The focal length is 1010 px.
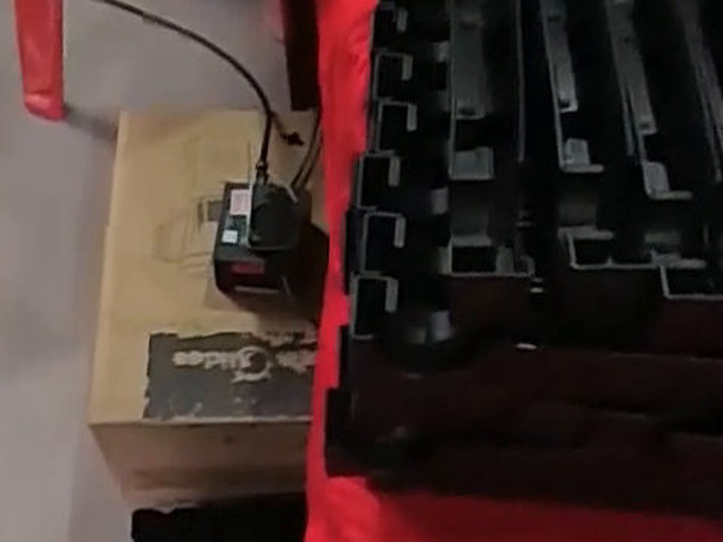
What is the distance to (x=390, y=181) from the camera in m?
0.354

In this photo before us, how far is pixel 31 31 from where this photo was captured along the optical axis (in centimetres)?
115.2

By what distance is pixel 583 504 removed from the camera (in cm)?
40.8

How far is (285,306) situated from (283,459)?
12.4 cm

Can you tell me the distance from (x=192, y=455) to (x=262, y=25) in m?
0.821

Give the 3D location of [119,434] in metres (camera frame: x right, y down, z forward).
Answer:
(-0.188, 0.127, 0.777)

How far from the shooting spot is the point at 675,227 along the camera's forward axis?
0.312 meters

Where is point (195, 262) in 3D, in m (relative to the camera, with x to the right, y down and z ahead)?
(-0.142, -0.007, 0.861)

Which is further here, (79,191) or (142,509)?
(79,191)

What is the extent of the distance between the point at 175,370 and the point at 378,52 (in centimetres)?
45.6

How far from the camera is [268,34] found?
145.5 centimetres

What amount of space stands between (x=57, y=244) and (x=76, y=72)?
0.940ft

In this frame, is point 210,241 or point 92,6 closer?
point 210,241

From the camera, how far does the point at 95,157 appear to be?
124.2cm

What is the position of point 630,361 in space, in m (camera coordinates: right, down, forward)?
(0.083, 0.028, 0.316)

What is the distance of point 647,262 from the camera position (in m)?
0.295

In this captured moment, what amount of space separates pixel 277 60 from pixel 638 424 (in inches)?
47.08

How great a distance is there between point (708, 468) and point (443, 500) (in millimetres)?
103

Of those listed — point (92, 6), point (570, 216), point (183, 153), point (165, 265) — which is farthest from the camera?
point (92, 6)

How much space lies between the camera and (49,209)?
1410 mm

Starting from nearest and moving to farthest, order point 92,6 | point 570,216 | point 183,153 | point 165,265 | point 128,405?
point 570,216 < point 128,405 < point 165,265 < point 183,153 < point 92,6

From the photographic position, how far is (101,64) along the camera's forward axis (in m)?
1.190

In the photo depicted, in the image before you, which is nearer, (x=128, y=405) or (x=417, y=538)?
(x=417, y=538)
